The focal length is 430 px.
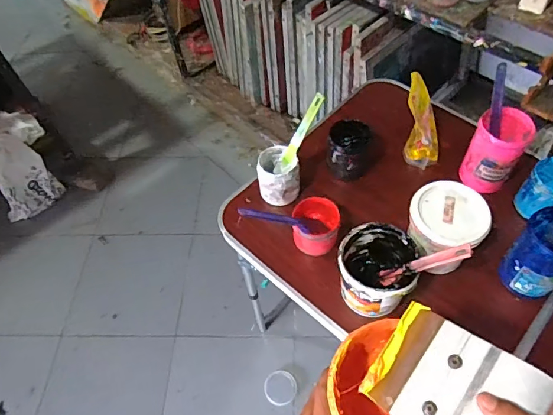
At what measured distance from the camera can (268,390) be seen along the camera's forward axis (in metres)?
1.329

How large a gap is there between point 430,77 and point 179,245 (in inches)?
50.94

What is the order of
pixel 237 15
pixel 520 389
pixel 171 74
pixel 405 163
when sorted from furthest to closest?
pixel 171 74, pixel 237 15, pixel 405 163, pixel 520 389

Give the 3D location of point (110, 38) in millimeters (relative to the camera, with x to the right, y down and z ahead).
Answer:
(-891, -908, 2348)

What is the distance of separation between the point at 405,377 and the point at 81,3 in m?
2.593

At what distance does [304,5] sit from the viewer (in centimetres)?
137.8

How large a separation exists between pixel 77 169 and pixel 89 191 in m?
0.119

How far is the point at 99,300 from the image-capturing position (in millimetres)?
1589

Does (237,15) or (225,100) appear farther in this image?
(225,100)

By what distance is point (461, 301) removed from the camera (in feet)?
2.522

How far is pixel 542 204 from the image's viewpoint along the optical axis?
0.785 m

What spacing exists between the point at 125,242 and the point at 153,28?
1.154 meters

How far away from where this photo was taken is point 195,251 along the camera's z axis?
159.3 cm

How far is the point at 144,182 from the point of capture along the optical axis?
193.3 cm

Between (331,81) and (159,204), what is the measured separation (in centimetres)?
88.6

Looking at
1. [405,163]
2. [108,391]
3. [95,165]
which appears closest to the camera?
[405,163]

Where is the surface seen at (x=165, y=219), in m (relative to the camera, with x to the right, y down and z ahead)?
(-0.444, 0.046, 1.755)

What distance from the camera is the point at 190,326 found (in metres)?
1.481

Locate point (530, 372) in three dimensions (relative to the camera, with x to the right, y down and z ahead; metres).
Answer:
(0.202, 0.131, 0.342)

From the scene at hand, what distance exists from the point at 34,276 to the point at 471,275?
1.709 m

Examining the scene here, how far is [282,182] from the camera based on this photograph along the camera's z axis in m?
0.842

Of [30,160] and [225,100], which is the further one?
[225,100]
